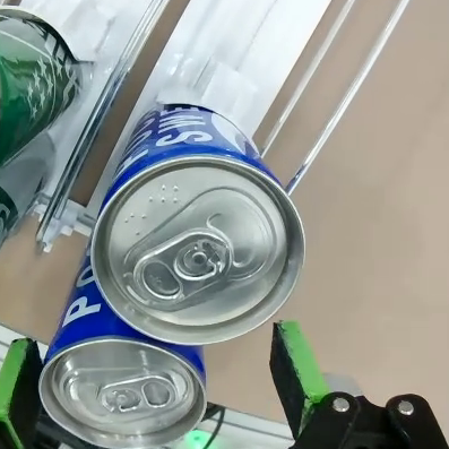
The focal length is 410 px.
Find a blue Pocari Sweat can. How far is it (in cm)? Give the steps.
Pixel: (199, 231)
Edges: (107, 193), (299, 271)
Size in the image = √((299 − 107)² + (271 − 193)²) = 207 px
Actual size ≈ 5.0 cm
Distance from the camera = focal length × actual size ÷ size in the image = 410 × 5.0 ÷ 207 = 9.9 cm
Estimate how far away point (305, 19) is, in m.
0.192
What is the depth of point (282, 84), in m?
0.208
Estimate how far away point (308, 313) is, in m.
0.281
